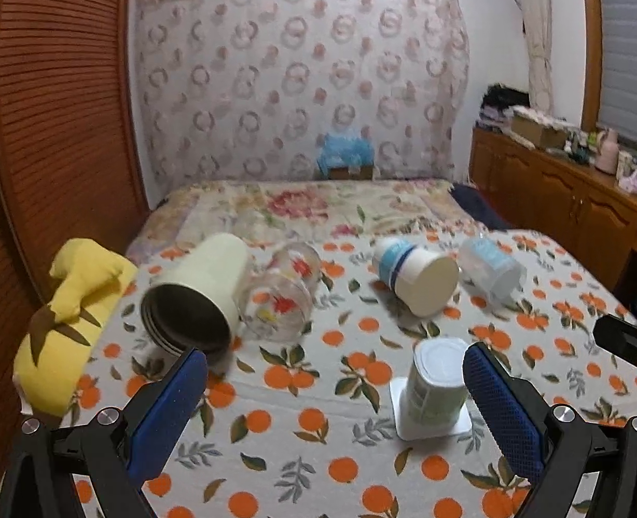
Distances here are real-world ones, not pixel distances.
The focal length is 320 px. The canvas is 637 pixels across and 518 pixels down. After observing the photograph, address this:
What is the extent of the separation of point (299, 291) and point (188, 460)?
0.178 meters

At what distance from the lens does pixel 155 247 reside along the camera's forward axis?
35.94 inches

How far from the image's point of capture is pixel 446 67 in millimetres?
1802

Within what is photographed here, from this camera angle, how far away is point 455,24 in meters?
1.634

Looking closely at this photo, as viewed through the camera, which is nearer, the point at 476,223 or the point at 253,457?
the point at 253,457

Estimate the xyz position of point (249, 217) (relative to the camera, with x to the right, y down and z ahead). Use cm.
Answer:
(-26.7, -15.9, 121.1)

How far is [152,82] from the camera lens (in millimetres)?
1752

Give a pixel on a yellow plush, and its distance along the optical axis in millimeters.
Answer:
(67, 321), 418 millimeters

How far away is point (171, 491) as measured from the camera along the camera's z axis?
17.0cm

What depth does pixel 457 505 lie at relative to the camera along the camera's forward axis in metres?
0.157

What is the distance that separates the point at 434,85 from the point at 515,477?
2.289 meters

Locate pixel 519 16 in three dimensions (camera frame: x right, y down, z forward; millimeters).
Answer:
(1519, -1889, 1548)

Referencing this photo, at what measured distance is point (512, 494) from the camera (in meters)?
0.152

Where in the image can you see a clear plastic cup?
(493, 271)

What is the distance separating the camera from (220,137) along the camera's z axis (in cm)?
202.9

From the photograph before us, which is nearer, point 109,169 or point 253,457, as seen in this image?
point 253,457

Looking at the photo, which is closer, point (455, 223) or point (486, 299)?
point (486, 299)

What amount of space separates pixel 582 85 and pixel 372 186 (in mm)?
1574

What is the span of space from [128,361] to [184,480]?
148 millimetres

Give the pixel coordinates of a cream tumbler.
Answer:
(197, 300)
